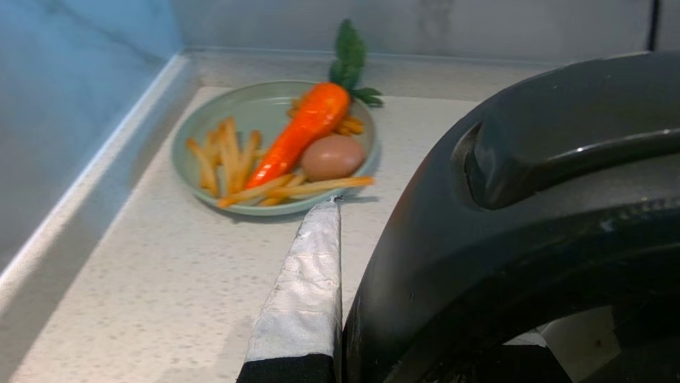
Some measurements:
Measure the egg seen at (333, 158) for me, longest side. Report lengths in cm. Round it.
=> 6
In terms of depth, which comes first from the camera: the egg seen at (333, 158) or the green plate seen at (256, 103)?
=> egg
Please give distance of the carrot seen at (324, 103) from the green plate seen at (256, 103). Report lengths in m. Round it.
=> 0.10
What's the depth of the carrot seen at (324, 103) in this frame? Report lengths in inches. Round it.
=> 16
